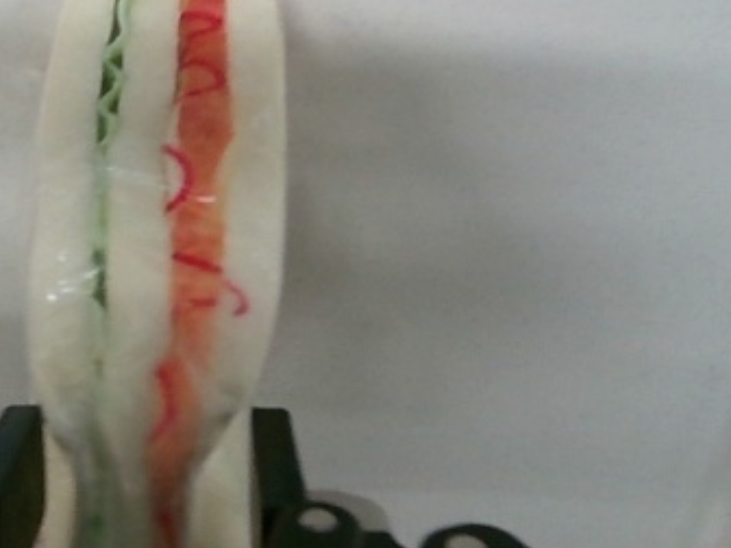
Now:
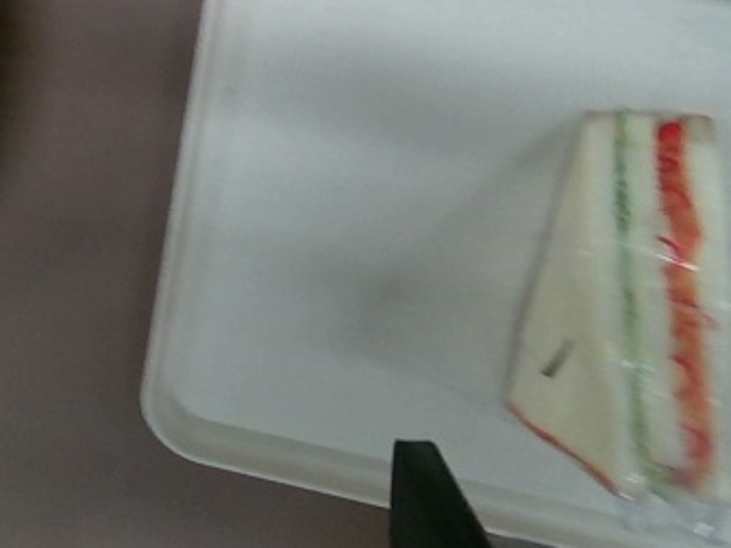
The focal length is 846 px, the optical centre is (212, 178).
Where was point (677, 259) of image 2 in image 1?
[190, 188]
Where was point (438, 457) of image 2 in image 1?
on the gripper
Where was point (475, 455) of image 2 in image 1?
hidden
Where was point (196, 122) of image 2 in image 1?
out of view
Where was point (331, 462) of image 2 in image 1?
out of view
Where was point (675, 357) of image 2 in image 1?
[164, 373]
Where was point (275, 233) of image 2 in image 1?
out of view
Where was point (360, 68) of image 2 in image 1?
out of view
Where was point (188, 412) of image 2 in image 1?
out of view
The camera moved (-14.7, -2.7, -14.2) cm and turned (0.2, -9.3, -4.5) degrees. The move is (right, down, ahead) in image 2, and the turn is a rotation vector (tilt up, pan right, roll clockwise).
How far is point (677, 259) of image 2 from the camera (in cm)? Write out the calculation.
In image 1: (190, 188)
Lens distortion: small
With the camera's turn undone = (190, 188) rotated by (-0.2, 9.3, 4.5) degrees = (327, 195)
Shift in x = 327 − 677 = -350 px
Pixels from centre = 327 − 212 = 115 px
Depth = (focal length × move right − pixels from centre × move ahead) / shift = (846 × (-14.7) − 115 × (-14.2)) / (-350) = (-12436.2 − (-1633)) / (-350) = -10803.2 / (-350) = 30.9 cm
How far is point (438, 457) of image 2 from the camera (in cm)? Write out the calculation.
In image 1: it moves with the camera, so can't triangulate
Depth ≈ 13.6 cm
